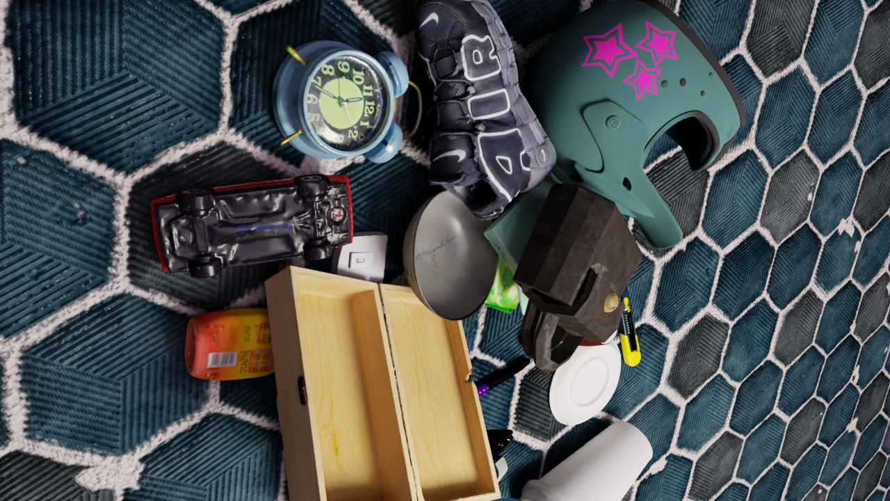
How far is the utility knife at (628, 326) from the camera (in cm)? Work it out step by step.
Edge pixels: (622, 297), (634, 366)
Real size across the line of sight ≈ 11.2 cm
Apparent size = sqrt((634 - 622)^2 + (366 - 297)^2) = 70 px
Focal length ≈ 640 px
Distance = focal length * real size / apparent size = 640 * 11.2 / 70 = 102.4 cm
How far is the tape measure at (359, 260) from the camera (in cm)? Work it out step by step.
Edge pixels: (332, 257), (386, 257)
Real size across the line of sight ≈ 6.0 cm
Apparent size = 386 - 332 = 54 px
Distance = focal length * real size / apparent size = 640 * 6.0 / 54 = 71.1 cm
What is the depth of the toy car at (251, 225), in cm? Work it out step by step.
Edge pixels: (154, 239), (353, 216)
Real size across the line of sight ≈ 19.5 cm
Apparent size = sqrt((353 - 154)^2 + (239 - 216)^2) = 200 px
Distance = focal length * real size / apparent size = 640 * 19.5 / 200 = 62.4 cm
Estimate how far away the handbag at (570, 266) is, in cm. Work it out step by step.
Edge pixels: (600, 195), (543, 370)
Real size across the line of sight ≈ 22.0 cm
Apparent size = sqrt((600 - 543)^2 + (370 - 195)^2) = 184 px
Distance = focal length * real size / apparent size = 640 * 22.0 / 184 = 76.5 cm
